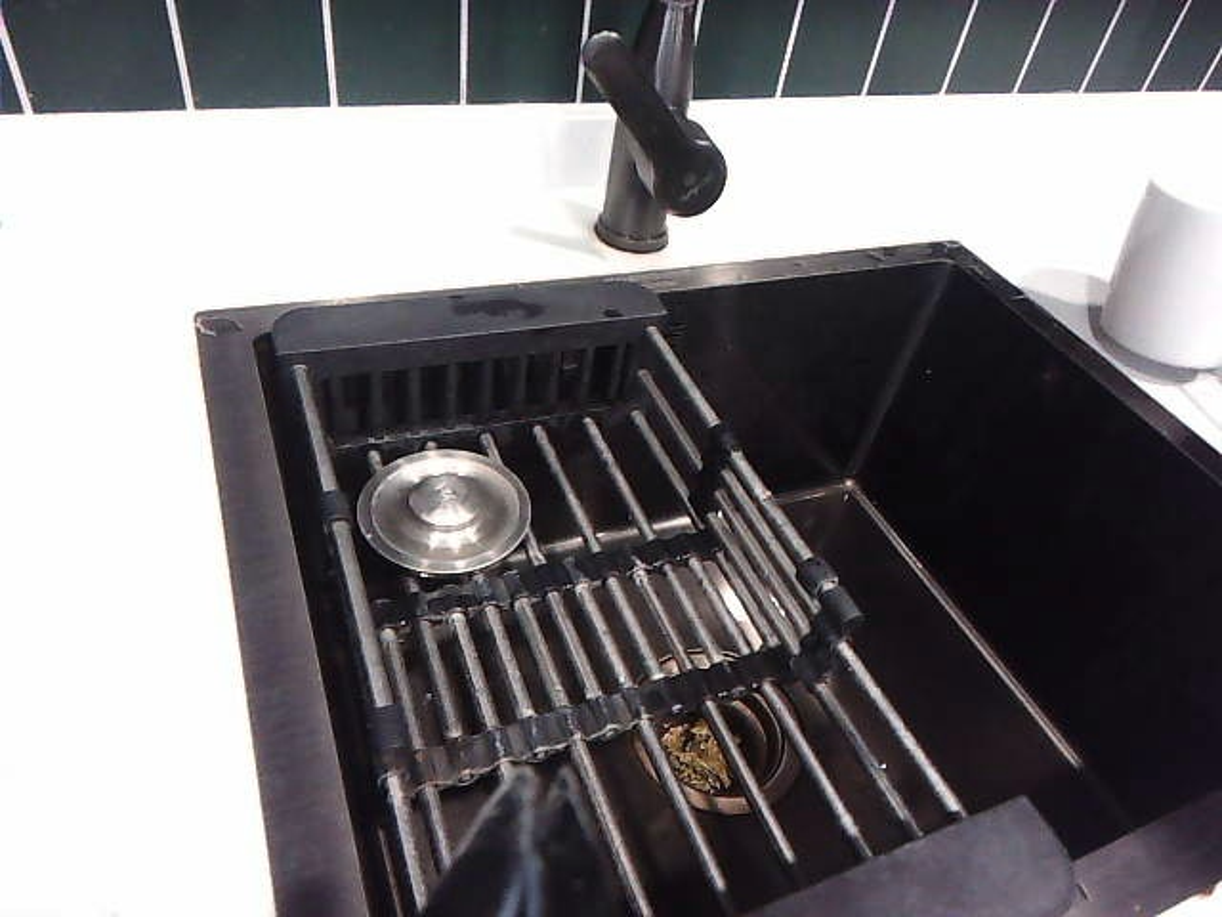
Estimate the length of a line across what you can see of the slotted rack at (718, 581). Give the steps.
Real size: about 19.5 cm
Edges: (358, 648), (806, 545)
Size in the image = sqrt((806 - 358)^2 + (648 - 545)^2) = 460 px
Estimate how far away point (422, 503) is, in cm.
43.6
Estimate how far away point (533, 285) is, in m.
0.498
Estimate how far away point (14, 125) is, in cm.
44.7
